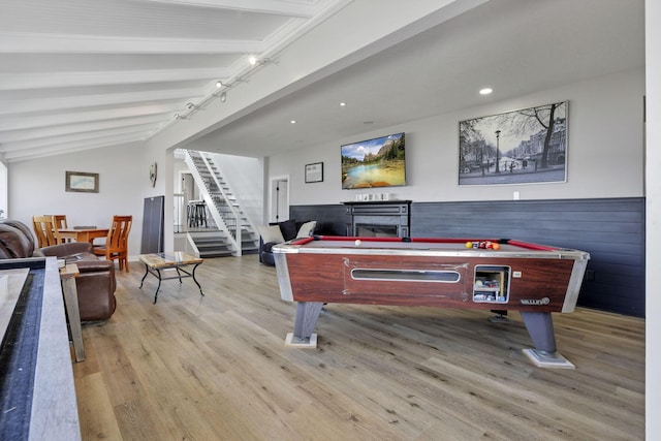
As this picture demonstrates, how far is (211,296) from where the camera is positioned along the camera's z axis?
4.05m

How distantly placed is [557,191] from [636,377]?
241cm

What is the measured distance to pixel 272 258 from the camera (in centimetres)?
614

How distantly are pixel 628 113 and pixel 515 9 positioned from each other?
7.11ft

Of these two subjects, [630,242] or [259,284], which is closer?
[630,242]

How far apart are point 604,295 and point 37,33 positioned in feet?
19.7

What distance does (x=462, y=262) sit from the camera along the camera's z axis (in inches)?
92.2

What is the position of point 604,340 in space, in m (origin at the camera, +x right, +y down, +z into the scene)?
(2.38, 1.04, 2.76)

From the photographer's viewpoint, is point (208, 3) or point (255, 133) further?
point (255, 133)

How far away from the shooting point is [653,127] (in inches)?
44.9

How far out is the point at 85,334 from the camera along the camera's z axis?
9.32 feet

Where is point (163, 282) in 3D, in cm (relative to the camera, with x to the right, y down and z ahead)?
(-251, 93, 479)

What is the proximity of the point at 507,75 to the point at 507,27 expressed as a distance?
3.53ft

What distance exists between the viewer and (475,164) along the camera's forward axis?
4602mm

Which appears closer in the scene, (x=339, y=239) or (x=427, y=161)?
(x=339, y=239)

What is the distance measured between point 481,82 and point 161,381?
4.22 metres

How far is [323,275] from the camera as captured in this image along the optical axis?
97.9 inches

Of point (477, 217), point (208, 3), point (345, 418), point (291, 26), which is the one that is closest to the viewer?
point (345, 418)

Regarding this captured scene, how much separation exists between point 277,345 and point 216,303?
1502 millimetres

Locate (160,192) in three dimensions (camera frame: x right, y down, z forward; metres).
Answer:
(-3.46, -0.57, 6.48)

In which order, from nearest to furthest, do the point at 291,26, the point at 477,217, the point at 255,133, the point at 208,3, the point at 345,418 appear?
the point at 345,418
the point at 208,3
the point at 291,26
the point at 477,217
the point at 255,133

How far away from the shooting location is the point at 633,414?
1746 mm

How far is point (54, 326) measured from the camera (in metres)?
0.88
